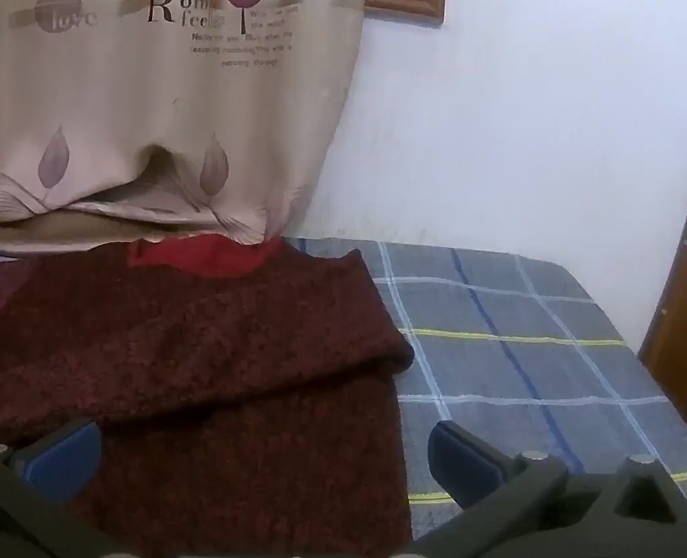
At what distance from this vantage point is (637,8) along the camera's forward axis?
1.910 feet

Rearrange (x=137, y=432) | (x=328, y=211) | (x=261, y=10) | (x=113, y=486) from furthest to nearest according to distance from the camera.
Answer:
(x=328, y=211)
(x=261, y=10)
(x=137, y=432)
(x=113, y=486)

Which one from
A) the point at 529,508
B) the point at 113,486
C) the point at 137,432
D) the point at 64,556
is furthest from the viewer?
the point at 137,432

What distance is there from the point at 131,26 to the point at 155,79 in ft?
0.294

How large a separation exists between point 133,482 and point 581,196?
0.710 meters

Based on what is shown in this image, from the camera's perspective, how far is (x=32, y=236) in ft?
1.876

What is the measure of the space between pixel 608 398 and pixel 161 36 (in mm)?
631

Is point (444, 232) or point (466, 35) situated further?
point (444, 232)

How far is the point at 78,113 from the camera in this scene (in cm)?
60.2

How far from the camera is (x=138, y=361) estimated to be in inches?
13.11

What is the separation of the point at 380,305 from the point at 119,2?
0.507 metres

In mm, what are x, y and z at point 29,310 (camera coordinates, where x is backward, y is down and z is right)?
(-412, 28, -305)

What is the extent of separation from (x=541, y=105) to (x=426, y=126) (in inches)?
7.08

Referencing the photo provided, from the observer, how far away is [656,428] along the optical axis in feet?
1.315

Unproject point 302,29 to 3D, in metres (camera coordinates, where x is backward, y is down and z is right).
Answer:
(-0.552, -0.307, -0.040)

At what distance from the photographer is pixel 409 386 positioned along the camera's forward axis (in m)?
0.422

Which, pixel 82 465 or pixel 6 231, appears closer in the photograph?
pixel 82 465

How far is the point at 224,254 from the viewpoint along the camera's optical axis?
0.565 m

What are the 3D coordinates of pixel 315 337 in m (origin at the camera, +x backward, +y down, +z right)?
(-0.418, 0.049, -0.024)

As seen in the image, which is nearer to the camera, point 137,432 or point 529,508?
point 529,508

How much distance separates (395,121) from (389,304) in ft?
0.849

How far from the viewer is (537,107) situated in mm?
645

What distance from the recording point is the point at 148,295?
459mm
